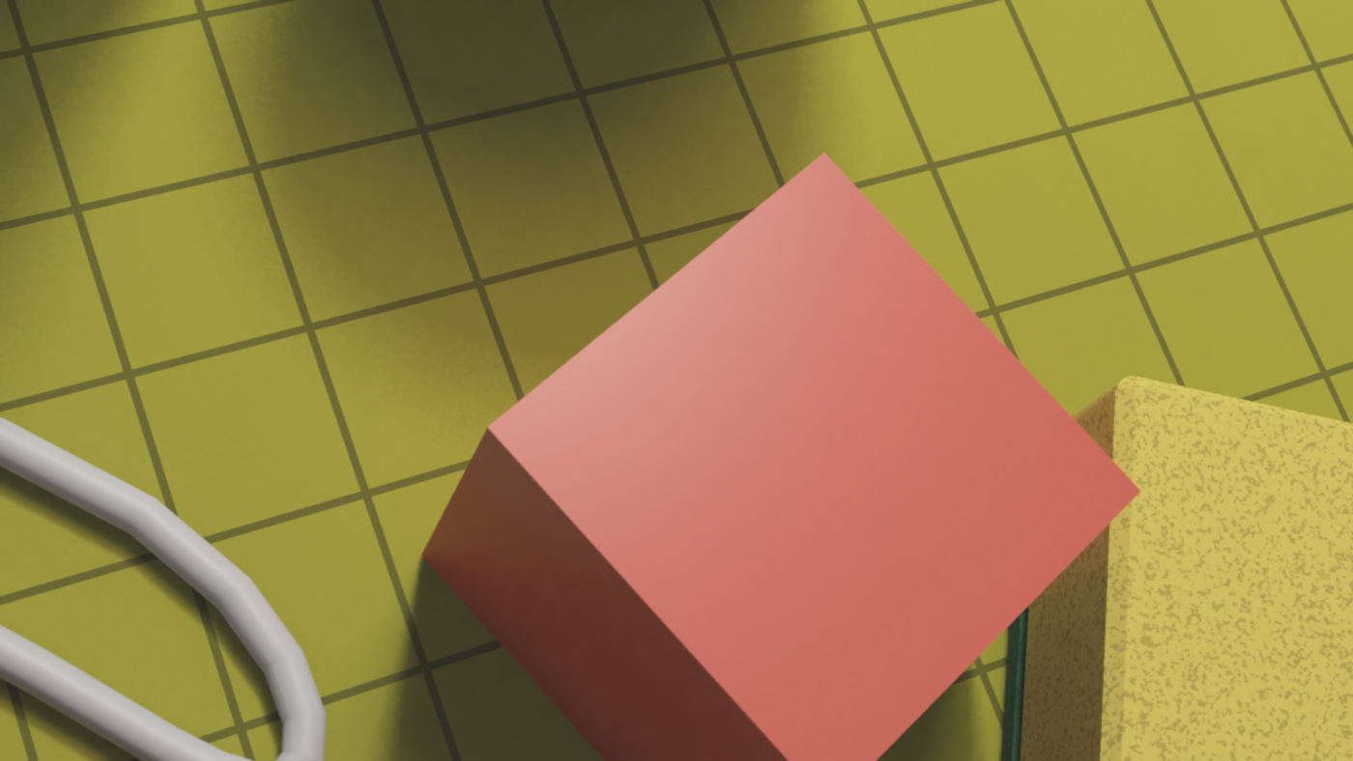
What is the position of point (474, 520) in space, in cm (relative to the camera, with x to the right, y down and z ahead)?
(-2.5, 1.8, 25.0)

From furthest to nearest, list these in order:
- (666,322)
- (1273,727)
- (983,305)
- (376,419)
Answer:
(983,305) → (376,419) → (1273,727) → (666,322)

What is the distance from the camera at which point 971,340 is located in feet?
0.804

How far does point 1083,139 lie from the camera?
329 millimetres

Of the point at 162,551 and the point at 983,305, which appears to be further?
the point at 983,305

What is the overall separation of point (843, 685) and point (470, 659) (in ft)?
0.222

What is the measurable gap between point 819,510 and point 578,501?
0.029 metres

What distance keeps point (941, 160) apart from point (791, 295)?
0.290ft

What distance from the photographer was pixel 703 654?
0.732 feet

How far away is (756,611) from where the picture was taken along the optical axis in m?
0.226

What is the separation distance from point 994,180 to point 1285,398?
0.059 m

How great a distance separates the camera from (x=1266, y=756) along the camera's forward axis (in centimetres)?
26.0

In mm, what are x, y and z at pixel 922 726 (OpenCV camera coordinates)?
(35, 50, 288)

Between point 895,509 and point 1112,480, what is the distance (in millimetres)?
29

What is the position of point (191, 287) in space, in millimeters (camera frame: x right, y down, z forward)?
(-68, -13, 282)

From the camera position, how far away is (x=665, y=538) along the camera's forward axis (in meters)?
0.227

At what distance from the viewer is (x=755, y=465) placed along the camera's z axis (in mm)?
232

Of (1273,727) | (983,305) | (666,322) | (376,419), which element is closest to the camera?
(666,322)

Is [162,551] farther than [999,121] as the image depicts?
No

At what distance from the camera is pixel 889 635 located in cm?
22.9

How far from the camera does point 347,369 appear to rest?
28.4 cm

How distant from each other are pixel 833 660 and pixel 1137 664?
0.176 ft
